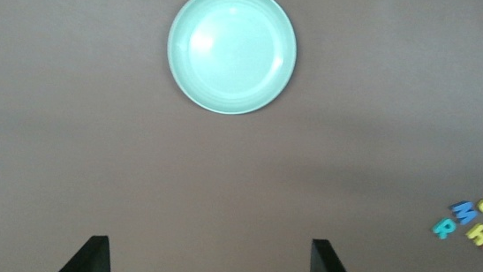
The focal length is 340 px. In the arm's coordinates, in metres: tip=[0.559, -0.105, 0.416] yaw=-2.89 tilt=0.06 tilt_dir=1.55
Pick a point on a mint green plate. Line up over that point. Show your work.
Mint green plate: pixel (232, 42)
Going straight down, the gripper lands at: (230, 127)
Error right in the image ≈ 0.007 m
Error up in the image ≈ 0.140 m
Image right, in the arm's axes = (cos(yaw), sin(yaw)) = (cos(-2.89), sin(-2.89)) = (-0.969, -0.249)
Image up, in the arm's axes = (-sin(yaw), cos(yaw)) = (0.249, -0.969)
Move = error right · image right + error up · image up = 0.007 · (-0.969, -0.249) + 0.140 · (0.249, -0.969) = (0.028, -0.137) m
Target = tip + move = (0.559, -0.105) + (0.028, -0.137) = (0.587, -0.242) m
Length of the move = √(0.028² + (-0.137)²) = 0.140 m
Lined up before moving (within 0.02 m)? 0.140 ≥ 0.02, so no
